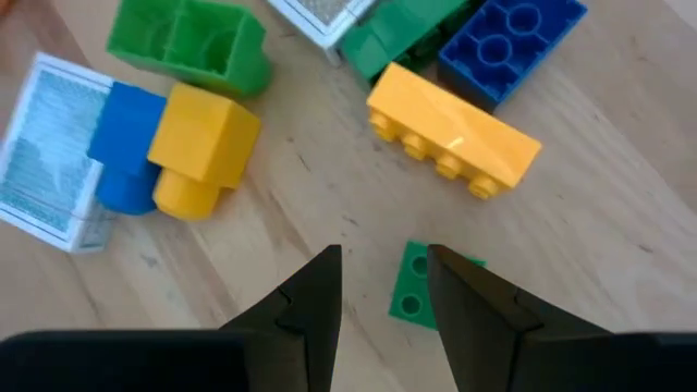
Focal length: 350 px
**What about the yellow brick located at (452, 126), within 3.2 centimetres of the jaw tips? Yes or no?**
No.

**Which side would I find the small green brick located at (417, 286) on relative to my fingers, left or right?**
Right.

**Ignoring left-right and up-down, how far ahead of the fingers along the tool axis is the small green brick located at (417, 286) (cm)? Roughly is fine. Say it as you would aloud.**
Two centimetres.

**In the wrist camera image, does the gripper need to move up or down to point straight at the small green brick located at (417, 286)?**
Down.

